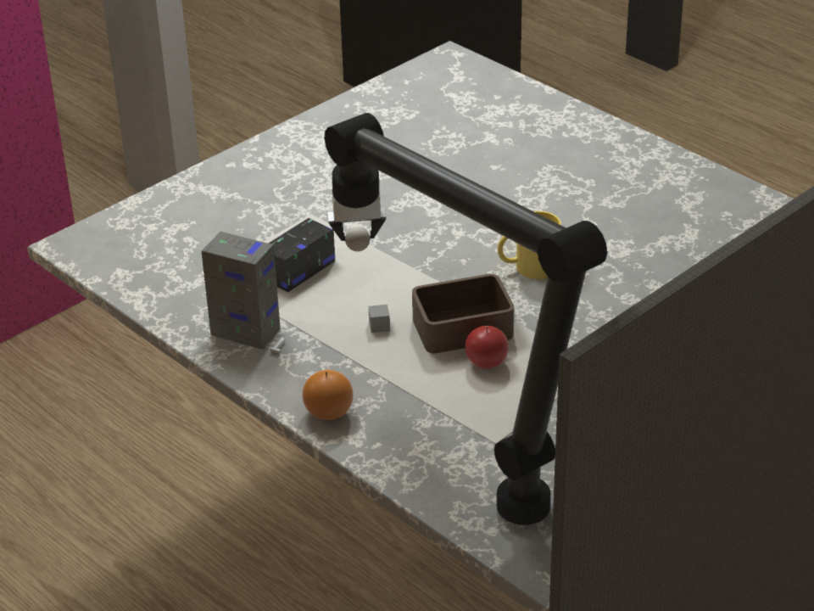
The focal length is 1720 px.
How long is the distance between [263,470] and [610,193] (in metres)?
1.201

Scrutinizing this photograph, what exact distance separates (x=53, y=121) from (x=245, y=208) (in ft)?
3.845

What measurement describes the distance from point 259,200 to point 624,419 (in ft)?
3.953

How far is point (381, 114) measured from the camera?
3.519 m

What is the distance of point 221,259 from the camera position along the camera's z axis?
9.244 ft

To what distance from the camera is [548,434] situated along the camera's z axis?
249.5 centimetres

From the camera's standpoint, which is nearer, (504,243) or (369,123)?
(369,123)

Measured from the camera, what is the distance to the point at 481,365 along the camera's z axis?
281.6cm

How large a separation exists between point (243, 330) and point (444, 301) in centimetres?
34.9

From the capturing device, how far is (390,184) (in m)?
3.303

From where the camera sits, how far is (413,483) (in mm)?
2623

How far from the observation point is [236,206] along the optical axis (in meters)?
3.253

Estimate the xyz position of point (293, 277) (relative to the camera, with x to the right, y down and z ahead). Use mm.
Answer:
(-199, -50, 3019)

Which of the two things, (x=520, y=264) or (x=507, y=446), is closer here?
(x=507, y=446)

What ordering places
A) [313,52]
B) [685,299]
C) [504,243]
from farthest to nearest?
1. [313,52]
2. [504,243]
3. [685,299]

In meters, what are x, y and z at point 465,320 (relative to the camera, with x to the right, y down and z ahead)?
(0.096, 0.025, 2.851)

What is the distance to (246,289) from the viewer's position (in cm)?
283.3
